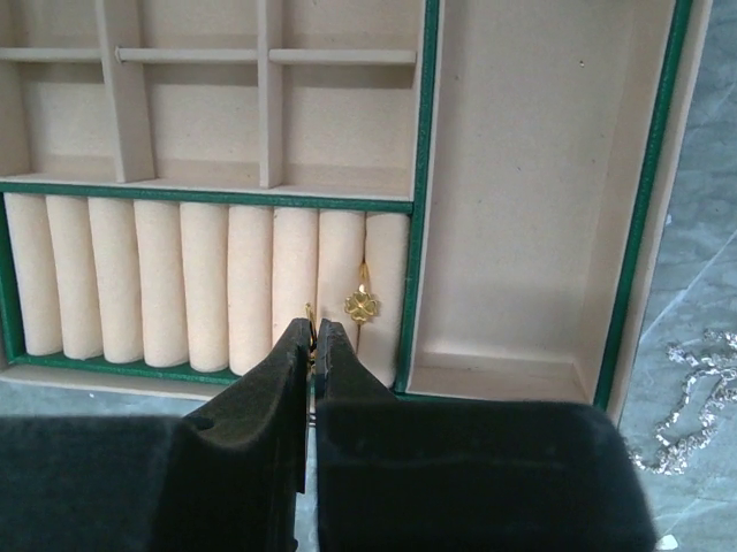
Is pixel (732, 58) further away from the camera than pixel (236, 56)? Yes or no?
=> Yes
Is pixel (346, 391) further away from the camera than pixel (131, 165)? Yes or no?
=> No
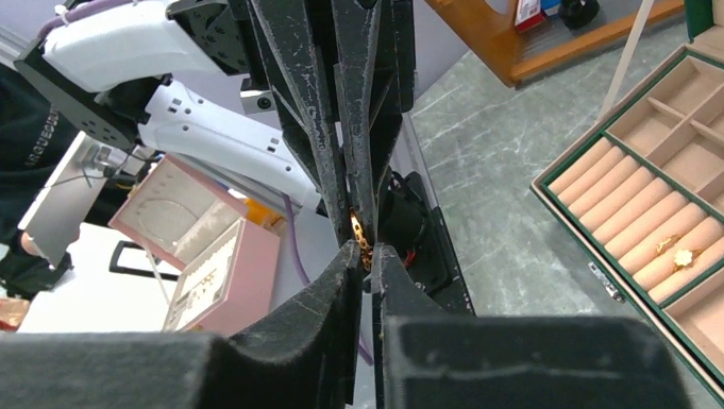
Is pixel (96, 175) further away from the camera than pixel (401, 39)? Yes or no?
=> Yes
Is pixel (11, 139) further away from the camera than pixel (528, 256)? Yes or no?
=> Yes
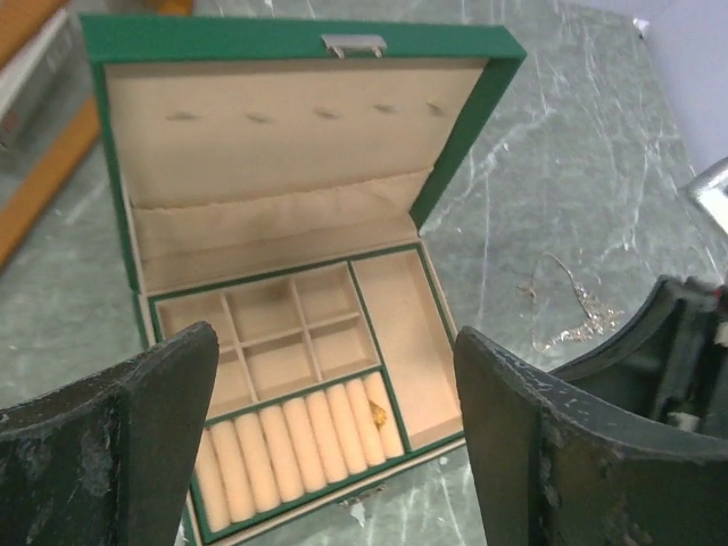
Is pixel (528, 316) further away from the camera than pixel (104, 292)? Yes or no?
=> Yes
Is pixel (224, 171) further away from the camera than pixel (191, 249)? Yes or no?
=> No
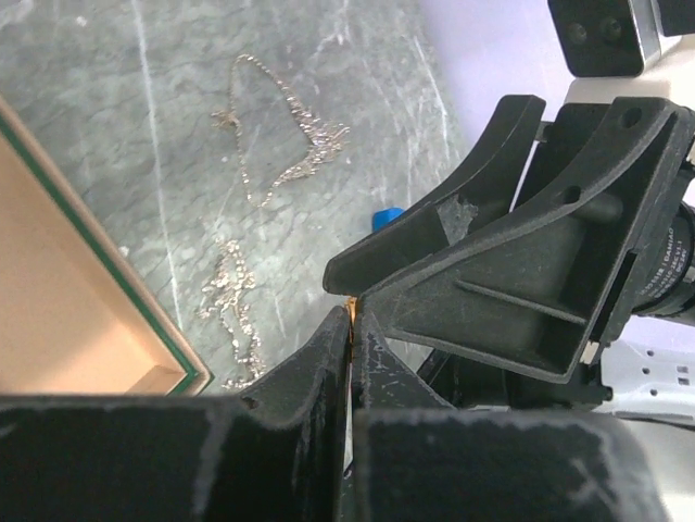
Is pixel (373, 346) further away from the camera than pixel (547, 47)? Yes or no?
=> No
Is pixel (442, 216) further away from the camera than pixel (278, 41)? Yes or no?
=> No
